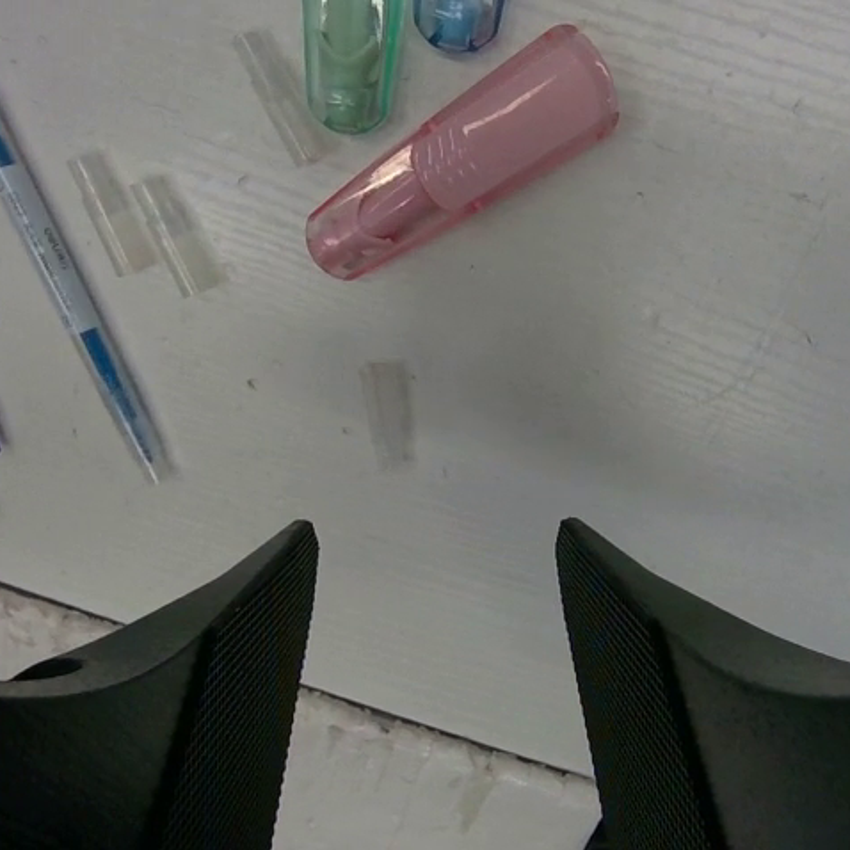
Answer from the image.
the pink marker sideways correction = 0.7 centimetres to the right.
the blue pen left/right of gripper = Left.
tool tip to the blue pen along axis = 9.4 centimetres.
